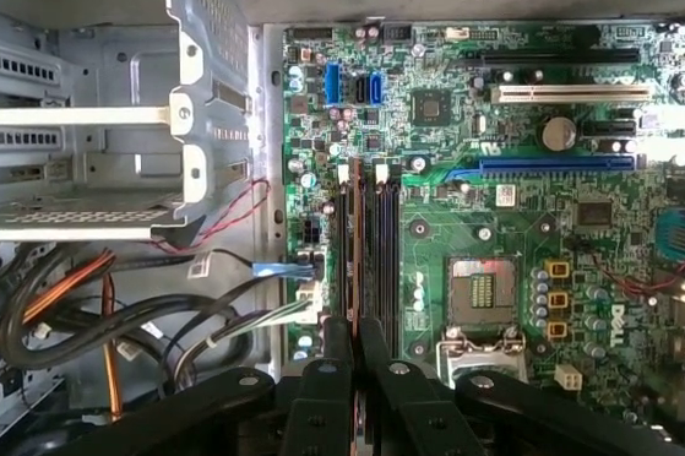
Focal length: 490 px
Suppose another picture is butted against this photo's right edge. Is the green motherboard at pixel (479, 169) nearer that shared border than the opposite edge? Answer: yes
Reading the photo left to right like a line of English text, do you come to the green motherboard at pixel (479, 169) after or before the photo's centre? Answer: after
